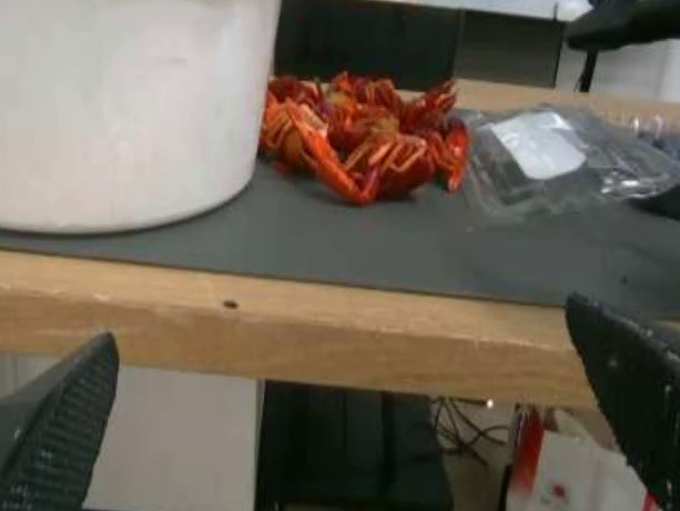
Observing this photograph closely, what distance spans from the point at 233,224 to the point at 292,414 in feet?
3.67

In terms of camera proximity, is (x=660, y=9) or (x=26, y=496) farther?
(x=660, y=9)

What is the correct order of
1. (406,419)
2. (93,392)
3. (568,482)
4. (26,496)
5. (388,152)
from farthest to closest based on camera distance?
(406,419)
(568,482)
(388,152)
(93,392)
(26,496)

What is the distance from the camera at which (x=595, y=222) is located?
0.34 m

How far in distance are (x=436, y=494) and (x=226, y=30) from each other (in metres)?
1.11

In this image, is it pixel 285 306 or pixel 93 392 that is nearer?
pixel 93 392

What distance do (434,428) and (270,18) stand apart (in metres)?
1.21

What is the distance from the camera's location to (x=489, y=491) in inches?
52.48

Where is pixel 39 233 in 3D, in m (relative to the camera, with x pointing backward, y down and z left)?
(-0.232, -0.008, 0.136)

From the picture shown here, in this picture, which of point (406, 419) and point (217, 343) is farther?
point (406, 419)

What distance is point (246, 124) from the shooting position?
11.04 inches

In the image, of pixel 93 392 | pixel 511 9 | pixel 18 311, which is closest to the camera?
pixel 93 392

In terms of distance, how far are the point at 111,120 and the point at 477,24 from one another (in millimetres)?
2705

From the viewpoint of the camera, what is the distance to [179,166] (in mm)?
248

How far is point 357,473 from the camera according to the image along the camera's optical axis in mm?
1221

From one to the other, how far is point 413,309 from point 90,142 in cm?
14.5

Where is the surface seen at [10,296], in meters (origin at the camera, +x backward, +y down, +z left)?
(-0.196, 0.012, 0.127)

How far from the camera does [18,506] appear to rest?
7.4 centimetres

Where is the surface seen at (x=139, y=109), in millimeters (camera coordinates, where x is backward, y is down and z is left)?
(-225, -47, 86)

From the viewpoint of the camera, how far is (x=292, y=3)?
64.3 cm

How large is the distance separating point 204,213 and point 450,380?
139 mm

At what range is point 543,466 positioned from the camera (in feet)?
3.45

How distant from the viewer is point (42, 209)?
0.737 ft
